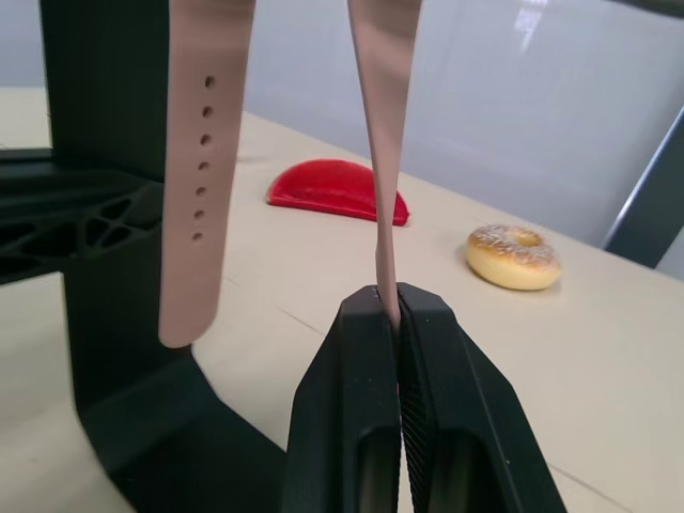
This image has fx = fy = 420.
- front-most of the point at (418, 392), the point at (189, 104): the point at (418, 392)
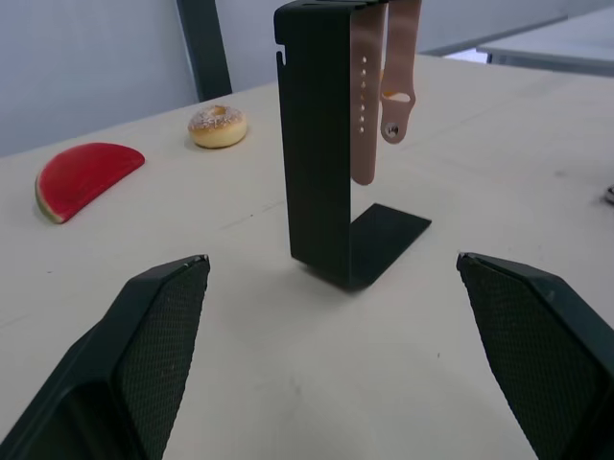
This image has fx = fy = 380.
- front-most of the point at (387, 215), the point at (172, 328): the point at (172, 328)
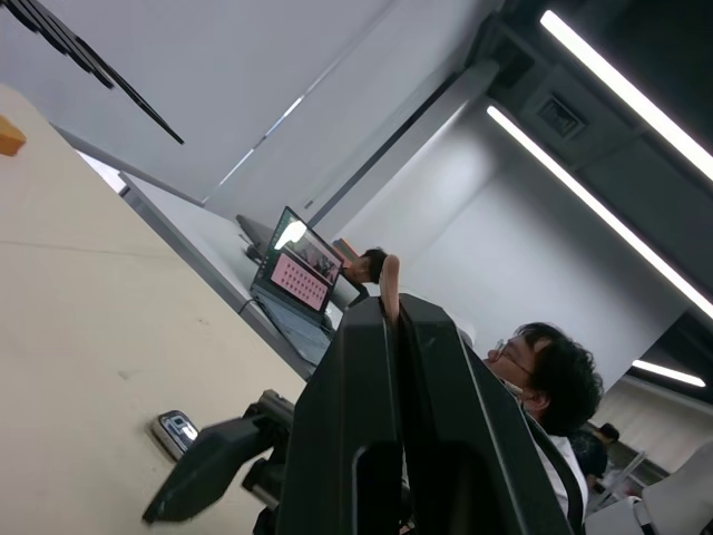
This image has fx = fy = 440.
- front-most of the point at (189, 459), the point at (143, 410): the point at (189, 459)
